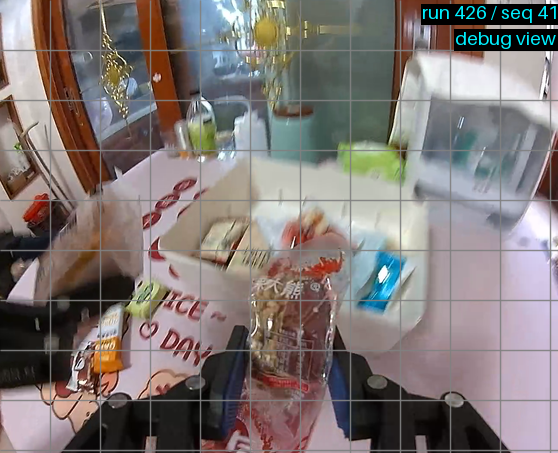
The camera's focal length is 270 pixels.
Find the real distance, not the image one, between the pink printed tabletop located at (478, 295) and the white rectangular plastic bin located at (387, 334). approx. 209 mm
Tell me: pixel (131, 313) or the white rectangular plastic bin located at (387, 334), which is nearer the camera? the white rectangular plastic bin located at (387, 334)
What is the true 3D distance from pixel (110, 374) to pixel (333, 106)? approx. 679 mm
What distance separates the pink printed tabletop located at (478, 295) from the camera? approx. 299 mm
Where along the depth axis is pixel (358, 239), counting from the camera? approx. 324 mm
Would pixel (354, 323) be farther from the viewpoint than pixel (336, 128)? no
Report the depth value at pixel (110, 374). approx. 251 mm
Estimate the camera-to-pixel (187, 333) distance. approx. 298 mm
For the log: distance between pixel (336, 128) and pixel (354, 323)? approx. 519 mm
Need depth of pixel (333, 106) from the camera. approx. 582 mm
